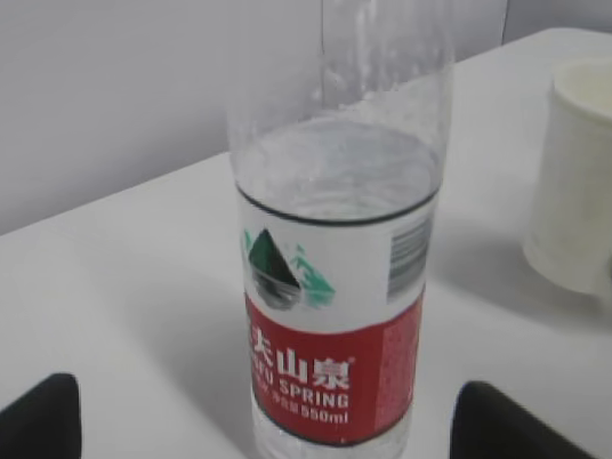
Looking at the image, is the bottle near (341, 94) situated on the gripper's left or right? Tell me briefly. From the hand's current position, the bottle near (341, 94) is to the right.
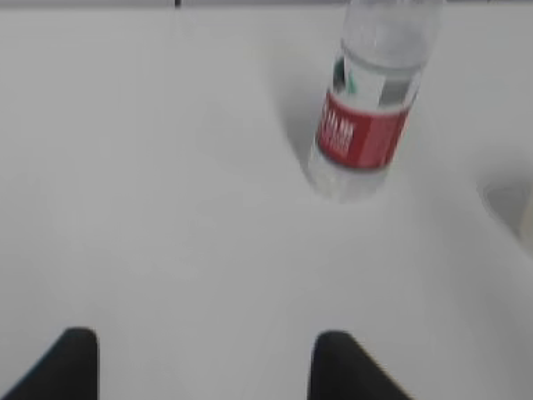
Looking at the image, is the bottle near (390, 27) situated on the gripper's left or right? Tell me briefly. From the hand's current position, the bottle near (390, 27) is to the right.
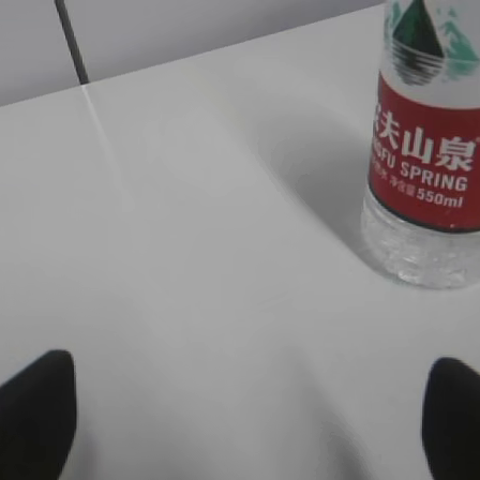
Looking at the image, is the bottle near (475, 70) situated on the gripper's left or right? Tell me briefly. From the hand's current position, the bottle near (475, 70) is to the right.
